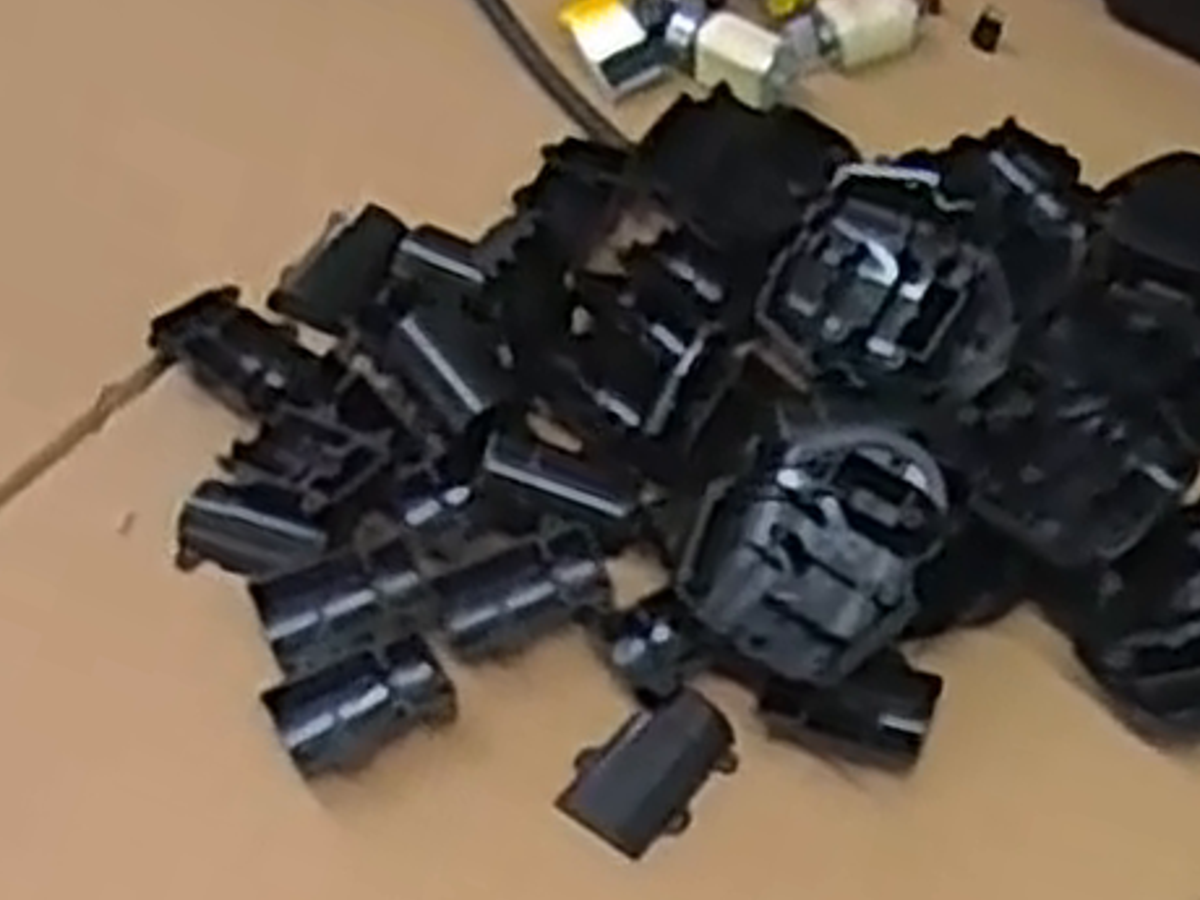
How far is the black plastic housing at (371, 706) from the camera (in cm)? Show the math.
Edge pixels: (278, 740), (447, 672)
Real size ≈ 4.1 cm
Apparent size = √((447 − 278)² + (740 − 672)²) = 182 px
Focal length ≈ 1970 px
Distance from the camera = focal length × real size ÷ apparent size = 1970 × 4.1 ÷ 182 = 44.4 cm
